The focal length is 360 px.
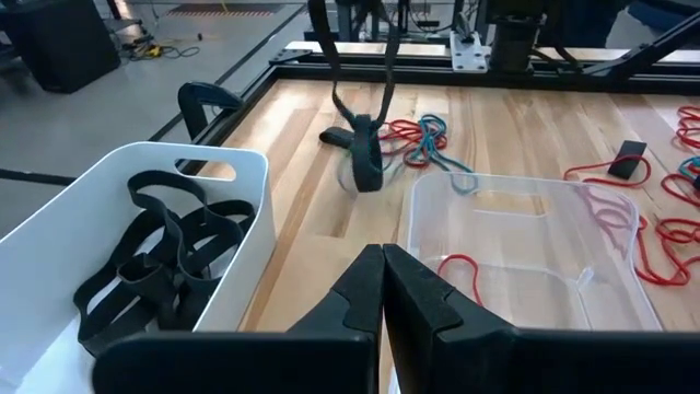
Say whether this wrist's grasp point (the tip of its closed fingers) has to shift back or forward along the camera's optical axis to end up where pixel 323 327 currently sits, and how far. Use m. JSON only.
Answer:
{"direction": "back", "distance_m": 0.051}

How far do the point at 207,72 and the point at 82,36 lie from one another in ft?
3.246

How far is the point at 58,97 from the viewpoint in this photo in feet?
8.722

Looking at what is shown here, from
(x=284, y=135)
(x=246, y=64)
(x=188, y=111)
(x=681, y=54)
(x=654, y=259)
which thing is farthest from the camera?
(x=246, y=64)

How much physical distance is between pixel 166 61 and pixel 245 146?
3.344 m

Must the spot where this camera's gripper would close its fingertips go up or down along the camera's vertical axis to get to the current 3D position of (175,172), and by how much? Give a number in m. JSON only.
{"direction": "up", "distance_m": 0.043}

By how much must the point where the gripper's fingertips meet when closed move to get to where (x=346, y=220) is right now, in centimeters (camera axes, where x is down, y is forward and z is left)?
(0.0, 22.3, 1.6)

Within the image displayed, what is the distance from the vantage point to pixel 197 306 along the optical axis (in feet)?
0.792

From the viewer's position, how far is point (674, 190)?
1.119ft

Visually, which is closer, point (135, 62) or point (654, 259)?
point (654, 259)

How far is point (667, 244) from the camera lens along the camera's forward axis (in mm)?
292

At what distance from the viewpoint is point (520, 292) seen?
10.47 inches

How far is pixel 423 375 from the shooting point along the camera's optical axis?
6.5cm

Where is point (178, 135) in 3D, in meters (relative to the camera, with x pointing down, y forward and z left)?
(-0.404, 2.184, 1.076)

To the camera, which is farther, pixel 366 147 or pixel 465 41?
pixel 465 41

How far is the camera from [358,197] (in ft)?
1.169

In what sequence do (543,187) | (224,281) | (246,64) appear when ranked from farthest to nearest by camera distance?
(246,64), (543,187), (224,281)

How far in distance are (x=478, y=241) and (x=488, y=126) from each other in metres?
0.203

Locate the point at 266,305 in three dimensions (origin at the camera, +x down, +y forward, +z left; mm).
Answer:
(80, 268, 65)

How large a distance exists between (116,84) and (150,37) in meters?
0.969

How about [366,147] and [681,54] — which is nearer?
[366,147]

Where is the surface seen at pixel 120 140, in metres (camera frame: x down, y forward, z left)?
(-0.368, 2.158, 1.423)

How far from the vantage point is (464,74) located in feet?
1.737

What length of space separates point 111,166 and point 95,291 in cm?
9.8

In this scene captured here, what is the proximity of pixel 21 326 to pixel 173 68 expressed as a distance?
10.971 ft

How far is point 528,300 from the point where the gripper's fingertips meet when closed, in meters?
0.200

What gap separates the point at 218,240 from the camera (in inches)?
10.83
